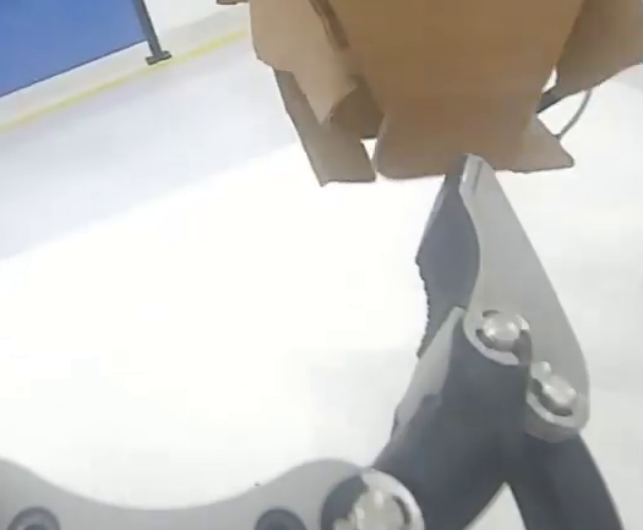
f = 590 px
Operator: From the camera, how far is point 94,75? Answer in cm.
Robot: Point 94,75 lies at roughly 301.1 cm from the camera.
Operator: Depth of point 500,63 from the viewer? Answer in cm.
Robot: Point 500,63 appears at a camera distance of 14.9 cm.
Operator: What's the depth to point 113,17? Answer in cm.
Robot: Point 113,17 lies at roughly 284.4 cm from the camera.
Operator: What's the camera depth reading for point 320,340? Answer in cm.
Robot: From the viewpoint of this photo, point 320,340 is 48.8 cm away.
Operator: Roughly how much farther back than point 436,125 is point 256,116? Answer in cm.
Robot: The distance from the camera to point 256,116 minus the distance to point 436,125 comes out to 220.7 cm.
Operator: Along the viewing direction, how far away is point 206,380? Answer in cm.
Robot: Point 206,380 is at a depth of 47.7 cm.
